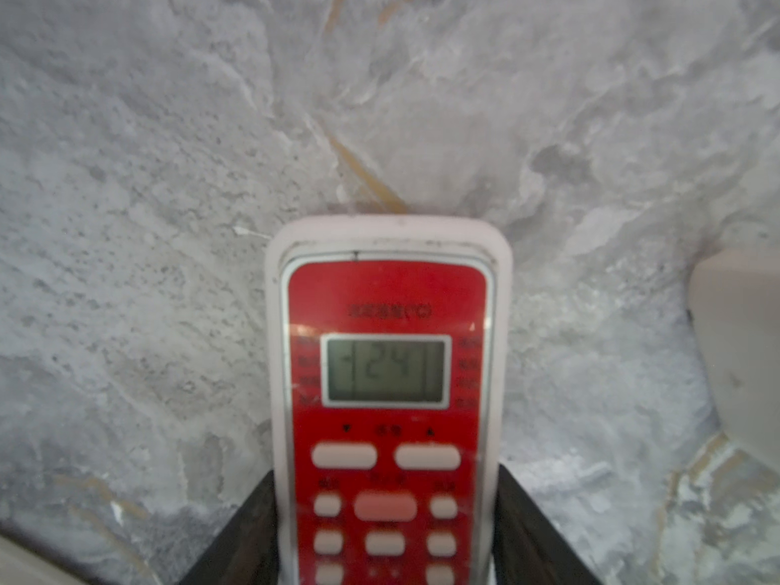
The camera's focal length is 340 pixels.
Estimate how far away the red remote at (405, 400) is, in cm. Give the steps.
Actual span ≈ 5.1 cm
Opposite edges: (272, 400), (501, 400)
Span in pixels = 501 − 272 = 229 px
Depth = focal length × actual span / span in pixels = 340 × 5.1 / 229 = 7.6 cm
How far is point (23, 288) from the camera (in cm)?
8.9
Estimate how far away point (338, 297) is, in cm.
7.0
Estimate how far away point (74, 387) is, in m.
0.094
